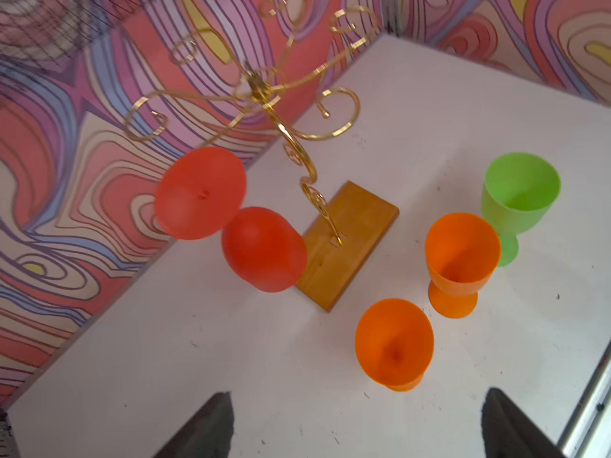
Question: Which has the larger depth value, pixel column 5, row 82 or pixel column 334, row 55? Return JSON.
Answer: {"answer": "pixel column 334, row 55"}

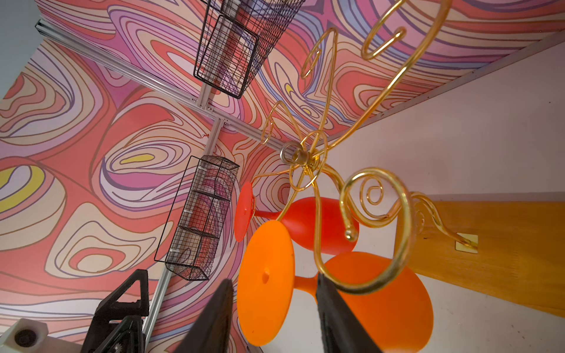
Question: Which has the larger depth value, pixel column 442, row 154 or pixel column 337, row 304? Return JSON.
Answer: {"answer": "pixel column 442, row 154"}

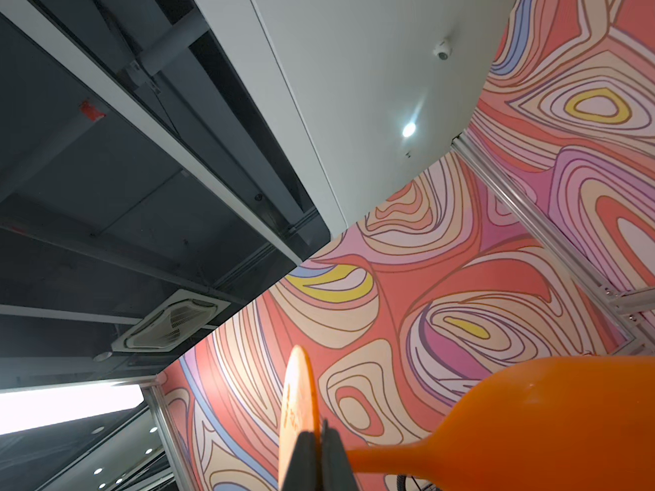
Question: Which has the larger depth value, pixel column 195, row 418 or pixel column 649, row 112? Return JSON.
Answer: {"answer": "pixel column 195, row 418"}

